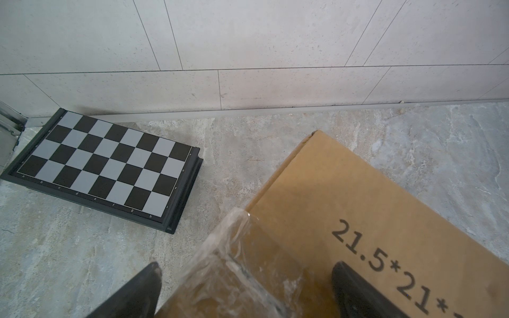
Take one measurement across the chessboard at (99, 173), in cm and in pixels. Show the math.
Real size ≈ 12.7 cm
Edge pixels: (89, 207), (115, 124)
Size in the image = √((115 − 89)² + (207 − 124)²) = 87 px
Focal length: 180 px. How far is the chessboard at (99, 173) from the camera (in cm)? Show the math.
Depth = focal length × real size / size in the image = 180 × 12.7 / 87 = 26.3 cm
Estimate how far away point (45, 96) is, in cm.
31.8
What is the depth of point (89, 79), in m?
0.302
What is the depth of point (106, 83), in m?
0.310
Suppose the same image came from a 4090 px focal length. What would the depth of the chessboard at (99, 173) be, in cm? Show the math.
Depth = focal length × real size / size in the image = 4090 × 12.7 / 87 = 597.0 cm
